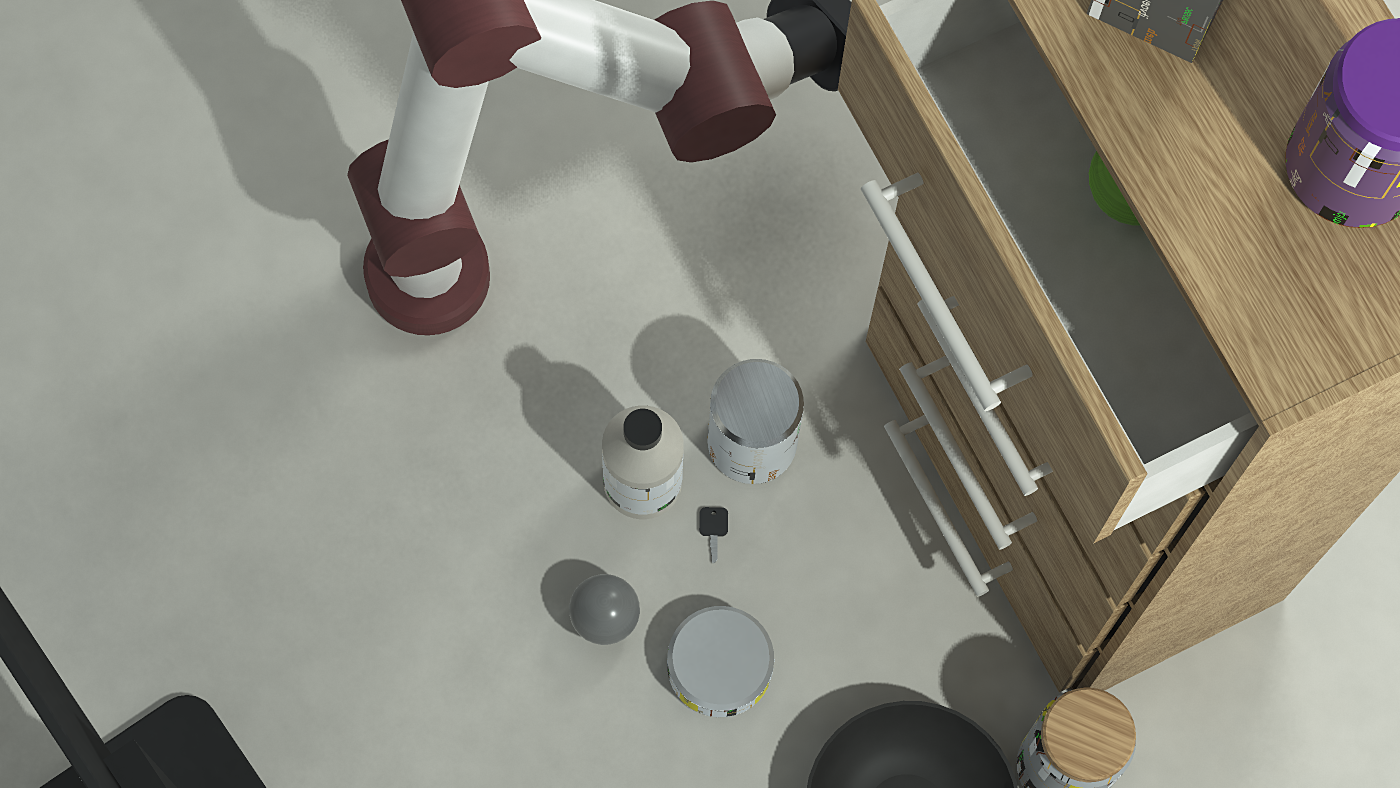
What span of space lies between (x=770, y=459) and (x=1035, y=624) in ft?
0.811

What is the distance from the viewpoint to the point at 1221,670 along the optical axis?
2.264 metres

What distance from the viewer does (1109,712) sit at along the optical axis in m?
2.110

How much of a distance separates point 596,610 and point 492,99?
47.6 centimetres

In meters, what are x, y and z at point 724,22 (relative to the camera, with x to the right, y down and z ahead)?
(0.017, -0.262, 1.975)

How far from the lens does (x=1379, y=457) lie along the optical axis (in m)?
1.830

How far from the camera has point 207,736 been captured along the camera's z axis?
222.1cm

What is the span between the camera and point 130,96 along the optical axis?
2402mm

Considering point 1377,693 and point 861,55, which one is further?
point 1377,693

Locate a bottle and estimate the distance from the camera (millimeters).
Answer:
[642,462], 2181 millimeters

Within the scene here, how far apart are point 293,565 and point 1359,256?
1004mm

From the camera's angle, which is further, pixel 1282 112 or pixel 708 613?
pixel 708 613

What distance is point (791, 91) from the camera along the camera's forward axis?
241.5 centimetres

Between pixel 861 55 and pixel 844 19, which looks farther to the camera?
pixel 844 19

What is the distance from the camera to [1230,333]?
1581 mm

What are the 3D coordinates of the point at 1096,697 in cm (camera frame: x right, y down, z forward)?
(29.9, 22.9, 211.3)

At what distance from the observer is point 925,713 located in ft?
7.251

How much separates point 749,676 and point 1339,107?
864 millimetres

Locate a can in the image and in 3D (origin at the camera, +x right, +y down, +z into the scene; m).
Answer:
(720,661), at (0.016, 0.212, 2.223)
